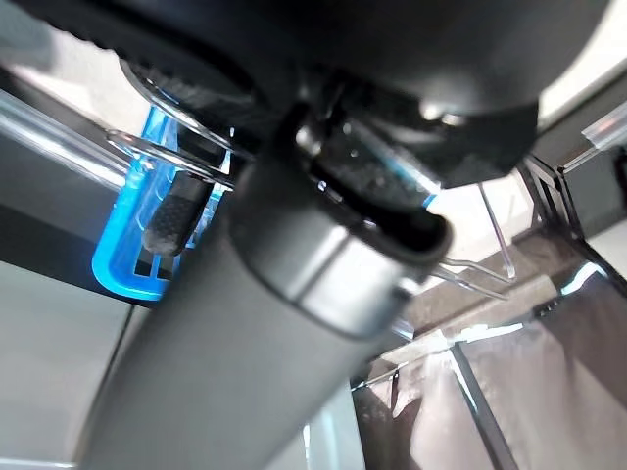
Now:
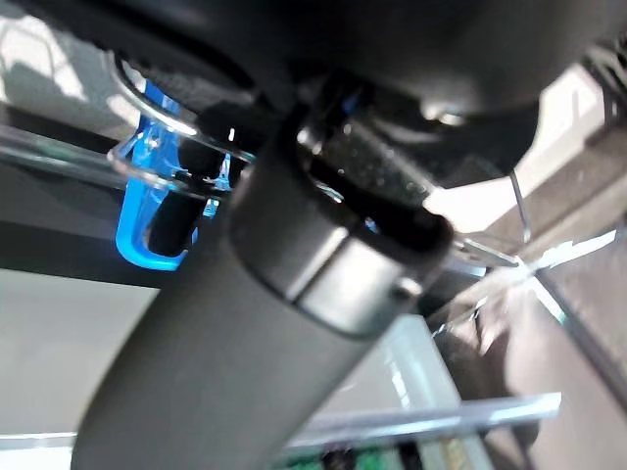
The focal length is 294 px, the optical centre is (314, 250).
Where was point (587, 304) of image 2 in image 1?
[492, 384]
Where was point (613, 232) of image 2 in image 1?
[520, 324]
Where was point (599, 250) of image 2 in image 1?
[506, 335]
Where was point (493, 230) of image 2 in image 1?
[424, 299]
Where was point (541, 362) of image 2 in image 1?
[445, 434]
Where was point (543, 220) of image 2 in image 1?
[468, 300]
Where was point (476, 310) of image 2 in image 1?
[396, 372]
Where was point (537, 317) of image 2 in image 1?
[448, 389]
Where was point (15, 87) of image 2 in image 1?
out of view
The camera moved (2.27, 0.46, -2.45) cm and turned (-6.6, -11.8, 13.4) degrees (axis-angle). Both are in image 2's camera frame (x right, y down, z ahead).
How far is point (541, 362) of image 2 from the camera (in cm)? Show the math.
Same point in image 1: (445, 434)
Lens distortion: small
With the camera's turn undone = (445, 434) rotated by (6.6, 11.8, -13.4) degrees = (555, 367)
Disparity in x = 555 − 541 = 14 px
Pixels from centre = 555 − 314 = 241 px
Depth = (focal length × move right − pixels from centre × move ahead) / disparity = (294 × 2.27 − 241 × (-2.45)) / 14 = (667.38 − (-590.45)) / 14 = 1257.83 / 14 = 89.8 cm
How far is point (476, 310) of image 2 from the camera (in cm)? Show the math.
Same point in image 1: (396, 372)
Lens distortion: small
With the camera's turn undone = (396, 372) rotated by (6.6, 11.8, -13.4) degrees = (486, 313)
Disparity in x = 486 − 476 = 10 px
Pixels from centre = 486 − 314 = 172 px
Depth = (focal length × move right − pixels from centre × move ahead) / disparity = (294 × 2.27 − 172 × (-2.45)) / 10 = (667.38 − (-421.4)) / 10 = 1088.78 / 10 = 108.9 cm
